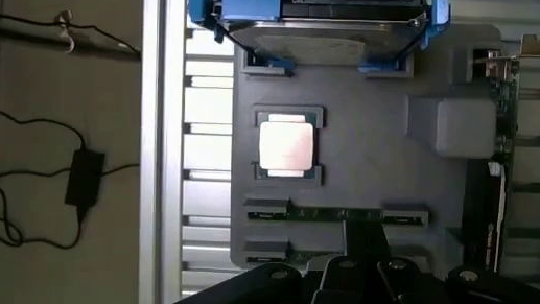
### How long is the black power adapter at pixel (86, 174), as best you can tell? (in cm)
20.4

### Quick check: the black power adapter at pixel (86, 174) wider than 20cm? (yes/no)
No

